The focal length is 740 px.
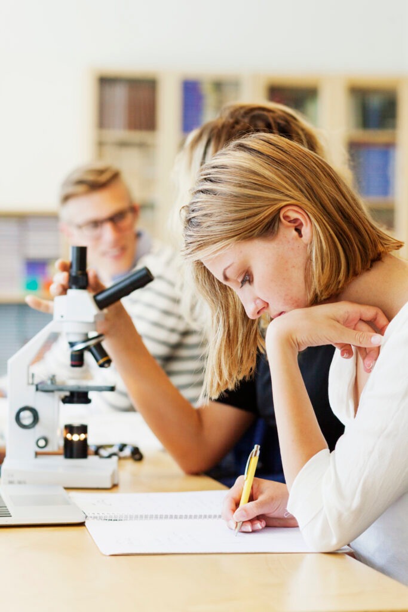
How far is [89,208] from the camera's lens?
265 cm

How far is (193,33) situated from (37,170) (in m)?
1.19

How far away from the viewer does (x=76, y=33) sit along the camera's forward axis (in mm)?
4219

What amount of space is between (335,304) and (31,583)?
59cm

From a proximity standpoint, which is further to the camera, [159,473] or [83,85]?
[83,85]

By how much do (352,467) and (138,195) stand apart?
121 inches

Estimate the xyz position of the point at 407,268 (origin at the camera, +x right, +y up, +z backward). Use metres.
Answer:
(0.32, 0.06, -1.17)

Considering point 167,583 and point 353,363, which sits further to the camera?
point 353,363

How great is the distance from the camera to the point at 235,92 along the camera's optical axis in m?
3.95

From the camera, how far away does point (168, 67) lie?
4.02m

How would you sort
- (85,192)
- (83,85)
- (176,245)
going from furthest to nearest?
(83,85), (85,192), (176,245)

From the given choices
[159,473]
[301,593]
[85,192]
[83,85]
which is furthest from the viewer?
[83,85]

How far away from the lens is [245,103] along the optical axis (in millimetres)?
1856

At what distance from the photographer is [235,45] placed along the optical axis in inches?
168

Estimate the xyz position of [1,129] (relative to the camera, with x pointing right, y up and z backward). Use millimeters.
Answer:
(-1149, 998, -4180)

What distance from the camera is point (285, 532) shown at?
3.69ft

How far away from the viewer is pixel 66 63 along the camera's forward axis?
423cm

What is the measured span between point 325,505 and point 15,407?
680 millimetres

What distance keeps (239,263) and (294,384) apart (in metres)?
0.21

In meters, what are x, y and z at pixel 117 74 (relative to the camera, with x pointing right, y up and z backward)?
(-0.45, 1.21, -3.86)

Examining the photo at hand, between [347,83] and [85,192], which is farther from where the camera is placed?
[347,83]

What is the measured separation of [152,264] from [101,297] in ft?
3.56

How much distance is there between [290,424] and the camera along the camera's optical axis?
1.07 metres
